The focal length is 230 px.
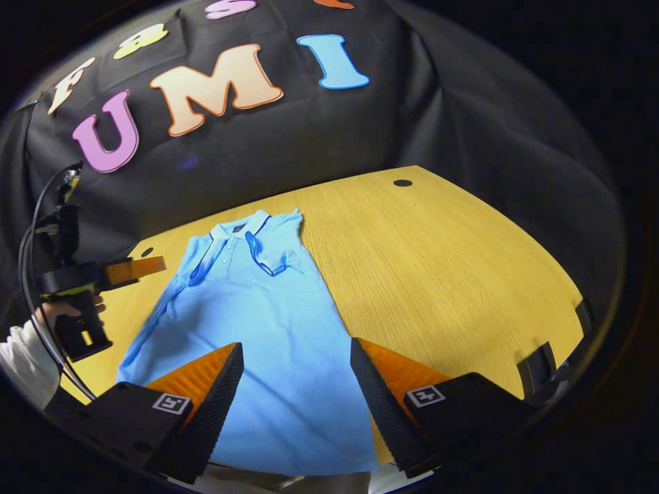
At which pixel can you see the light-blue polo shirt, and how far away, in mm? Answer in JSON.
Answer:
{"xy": [266, 330], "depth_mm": 264}

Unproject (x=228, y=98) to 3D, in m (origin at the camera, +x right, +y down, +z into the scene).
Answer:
(-0.260, -0.490, 0.440)

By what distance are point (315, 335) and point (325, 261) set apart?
0.15 meters

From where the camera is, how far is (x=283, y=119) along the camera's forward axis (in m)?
0.53

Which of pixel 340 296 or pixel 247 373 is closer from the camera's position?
pixel 247 373

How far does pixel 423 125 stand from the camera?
25.22 inches

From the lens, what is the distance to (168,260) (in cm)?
45.6

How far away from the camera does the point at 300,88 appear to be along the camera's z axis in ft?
1.58

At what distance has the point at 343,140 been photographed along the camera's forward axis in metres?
0.62

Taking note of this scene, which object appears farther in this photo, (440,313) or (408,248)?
(408,248)

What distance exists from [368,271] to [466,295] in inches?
6.26

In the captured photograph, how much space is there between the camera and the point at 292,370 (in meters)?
0.21

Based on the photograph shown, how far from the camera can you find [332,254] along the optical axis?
0.38m

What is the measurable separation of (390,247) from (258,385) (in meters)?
0.31

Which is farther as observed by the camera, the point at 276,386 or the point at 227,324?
the point at 227,324

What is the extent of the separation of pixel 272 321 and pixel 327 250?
0.573 ft

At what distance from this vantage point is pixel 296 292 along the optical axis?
31.7 centimetres

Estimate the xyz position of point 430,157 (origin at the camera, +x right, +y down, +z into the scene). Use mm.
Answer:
(396, -381, 713)
